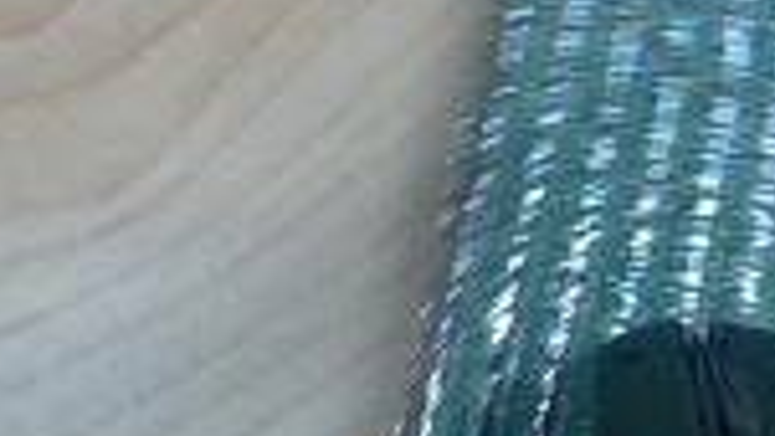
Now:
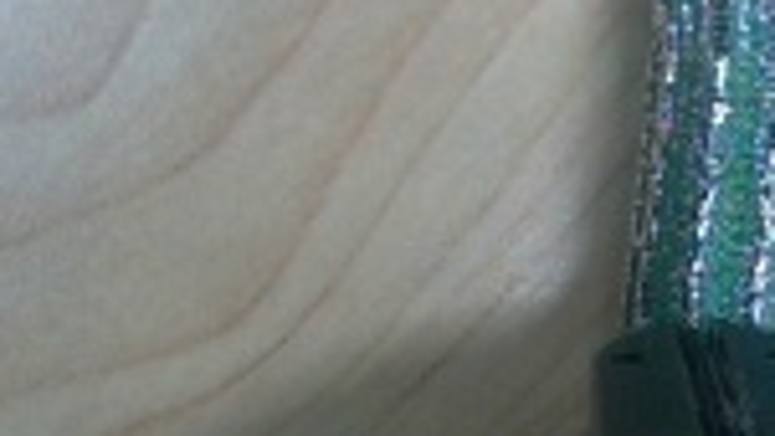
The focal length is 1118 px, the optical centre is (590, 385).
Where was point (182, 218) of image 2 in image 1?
[89, 113]
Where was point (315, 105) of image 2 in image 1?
[210, 42]
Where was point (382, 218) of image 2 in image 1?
[248, 125]
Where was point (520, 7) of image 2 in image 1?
out of view
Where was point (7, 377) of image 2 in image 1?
out of view
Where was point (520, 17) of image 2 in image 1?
out of view
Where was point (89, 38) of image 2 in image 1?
out of view
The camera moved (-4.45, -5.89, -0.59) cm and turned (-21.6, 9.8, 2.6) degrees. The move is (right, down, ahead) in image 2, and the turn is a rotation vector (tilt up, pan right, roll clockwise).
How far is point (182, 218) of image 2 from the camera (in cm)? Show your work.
In image 1: (89, 113)
Lens distortion: small
Corrected for the turn = (89, 113) rotated by (21.6, -9.8, -2.6) degrees = (-326, -436)
Parallax in y = -436 − 218 = -654 px
Pixels from centre = -436 − 385 = -821 px
Depth = (focal length × move down − pixels from centre × move ahead) ÷ parallax = (1118 × (-5.89) − (-821) × (-0.59)) ÷ (-654) = (-6585.02 − 484.39) ÷ (-654) = -7069.41 ÷ (-654) = 10.8 cm
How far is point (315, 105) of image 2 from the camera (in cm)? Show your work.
In image 1: (210, 42)
Lens distortion: small
Corrected for the turn = (210, 42) rotated by (21.6, -9.8, -2.6) degrees = (-176, -544)
Parallax in y = -544 − 105 = -649 px
Pixels from centre = -544 − 385 = -929 px
Depth = (focal length × move down − pixels from centre × move ahead) ÷ parallax = (1118 × (-5.89) − (-929) × (-0.59)) ÷ (-649) = (-6585.02 − 548.11) ÷ (-649) = -7133.13 ÷ (-649) = 11.0 cm
